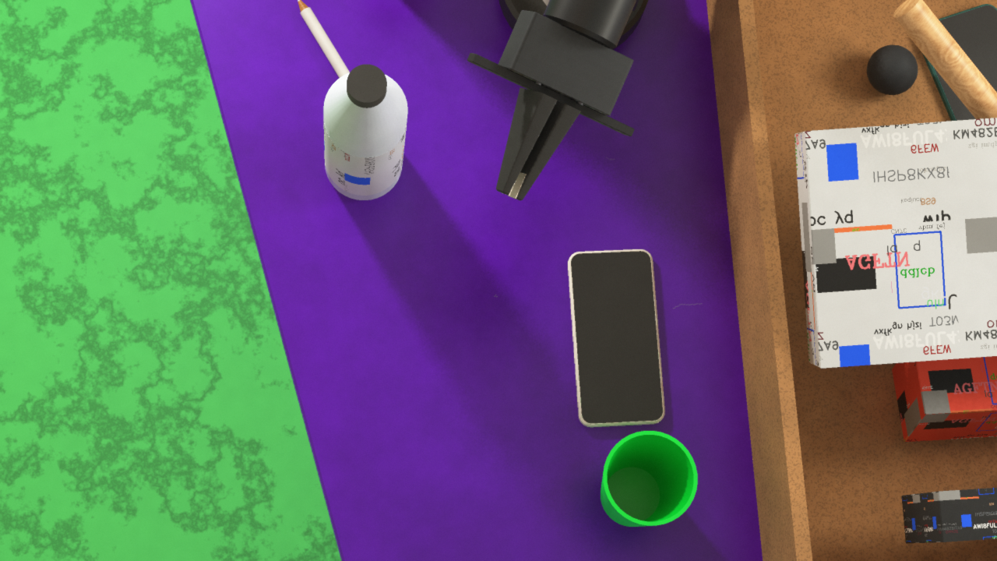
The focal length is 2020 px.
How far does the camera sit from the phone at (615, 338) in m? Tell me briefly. 1.67 metres from the camera.
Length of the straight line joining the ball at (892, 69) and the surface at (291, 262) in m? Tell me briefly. About 0.53 metres apart.
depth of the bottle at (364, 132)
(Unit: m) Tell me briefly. About 1.53 metres from the camera.
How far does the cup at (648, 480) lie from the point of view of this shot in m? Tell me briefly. It's roughly 1.65 metres from the lens.
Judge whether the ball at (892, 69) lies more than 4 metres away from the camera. No.
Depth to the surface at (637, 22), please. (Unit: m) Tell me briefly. It's about 1.72 metres away.
